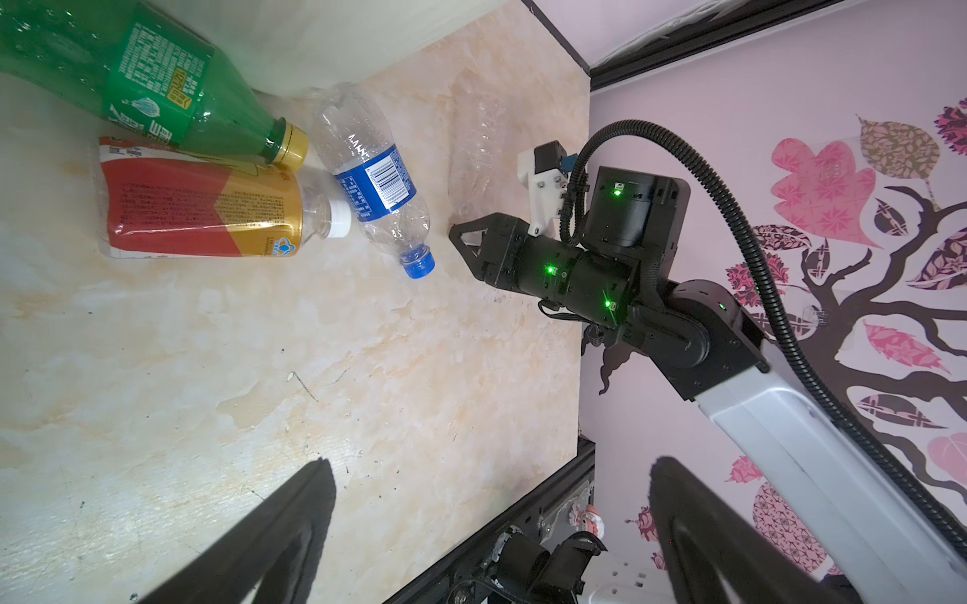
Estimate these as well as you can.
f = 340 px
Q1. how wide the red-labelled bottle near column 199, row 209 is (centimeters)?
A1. 5.5 centimeters

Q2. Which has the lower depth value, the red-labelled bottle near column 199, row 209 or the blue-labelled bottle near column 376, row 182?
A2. the red-labelled bottle

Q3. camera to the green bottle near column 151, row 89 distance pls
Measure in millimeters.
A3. 171 millimeters

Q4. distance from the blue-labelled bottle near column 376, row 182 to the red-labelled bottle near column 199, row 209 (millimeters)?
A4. 116 millimeters

